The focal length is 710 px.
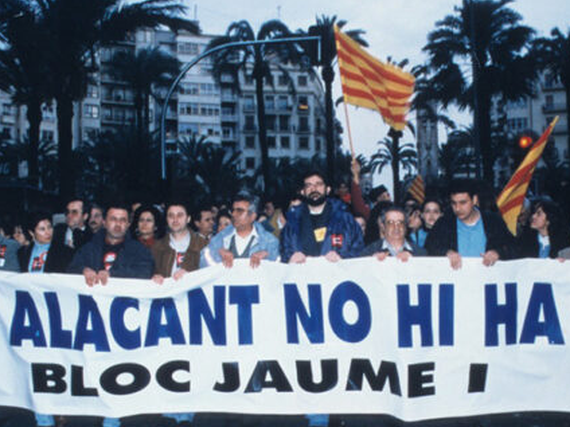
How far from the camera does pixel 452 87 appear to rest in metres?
30.2

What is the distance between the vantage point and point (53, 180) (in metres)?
56.4

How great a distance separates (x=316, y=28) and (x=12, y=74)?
13097 mm

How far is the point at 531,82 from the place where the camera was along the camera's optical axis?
104ft

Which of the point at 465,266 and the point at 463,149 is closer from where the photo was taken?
the point at 465,266

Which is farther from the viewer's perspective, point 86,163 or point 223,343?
point 86,163

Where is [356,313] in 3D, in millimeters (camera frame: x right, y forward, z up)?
(520, 5212, -726)

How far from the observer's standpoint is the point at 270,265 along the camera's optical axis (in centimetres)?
531

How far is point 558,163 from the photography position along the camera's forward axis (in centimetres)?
8003

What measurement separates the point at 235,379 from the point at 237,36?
2660 cm

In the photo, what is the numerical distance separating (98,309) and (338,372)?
1818 millimetres

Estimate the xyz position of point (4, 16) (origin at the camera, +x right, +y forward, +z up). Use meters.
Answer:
(-7.03, 17.49, 4.94)

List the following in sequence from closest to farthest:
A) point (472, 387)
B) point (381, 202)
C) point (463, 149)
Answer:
point (472, 387)
point (381, 202)
point (463, 149)

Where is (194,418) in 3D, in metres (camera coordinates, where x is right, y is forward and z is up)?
(-0.71, 5.61, -1.61)

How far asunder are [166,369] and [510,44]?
81.6 feet

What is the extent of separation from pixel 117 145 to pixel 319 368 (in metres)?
38.9

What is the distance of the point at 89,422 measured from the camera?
218 inches

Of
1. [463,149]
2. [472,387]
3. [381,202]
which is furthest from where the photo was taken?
[463,149]

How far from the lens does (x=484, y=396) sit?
5121mm

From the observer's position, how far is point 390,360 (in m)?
5.11

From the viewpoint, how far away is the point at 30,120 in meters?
23.9

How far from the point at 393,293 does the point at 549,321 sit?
1133 mm
